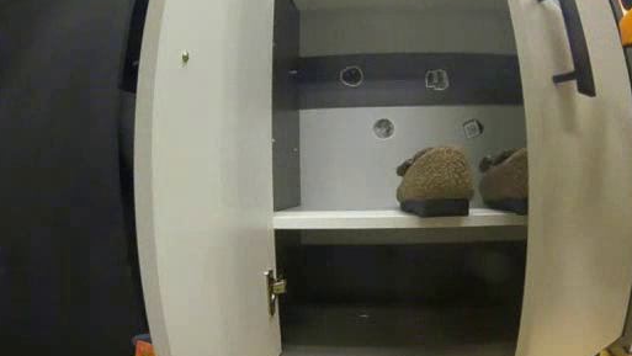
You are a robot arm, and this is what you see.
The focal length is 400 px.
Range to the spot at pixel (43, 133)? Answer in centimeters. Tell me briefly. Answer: Roughly 68.6 cm from the viewpoint.
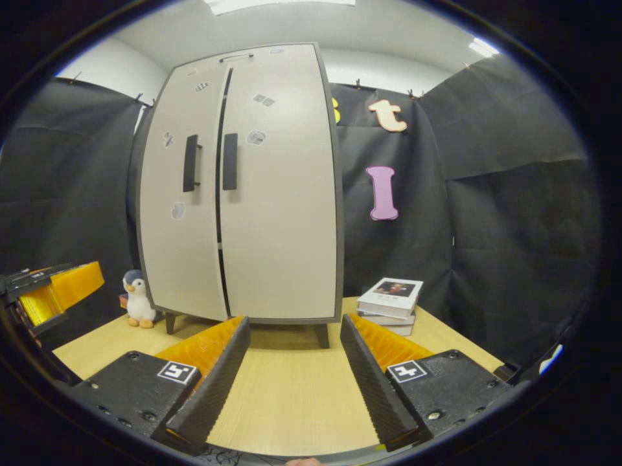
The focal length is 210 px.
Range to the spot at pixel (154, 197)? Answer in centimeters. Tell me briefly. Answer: Roughly 38.0 cm from the viewpoint.
